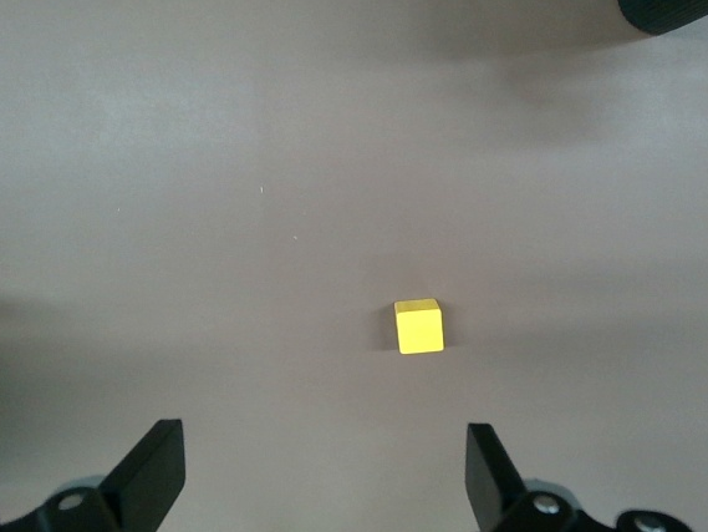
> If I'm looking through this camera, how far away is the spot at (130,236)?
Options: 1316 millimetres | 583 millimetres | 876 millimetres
583 millimetres
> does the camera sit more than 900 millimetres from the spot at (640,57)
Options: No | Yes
No
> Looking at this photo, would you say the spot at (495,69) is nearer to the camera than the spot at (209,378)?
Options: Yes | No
Yes
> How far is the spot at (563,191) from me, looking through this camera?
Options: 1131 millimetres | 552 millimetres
552 millimetres
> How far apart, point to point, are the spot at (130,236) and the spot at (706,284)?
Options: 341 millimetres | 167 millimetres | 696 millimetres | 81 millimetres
696 millimetres
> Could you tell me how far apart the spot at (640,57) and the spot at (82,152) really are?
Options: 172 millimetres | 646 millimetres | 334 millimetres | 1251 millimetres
646 millimetres
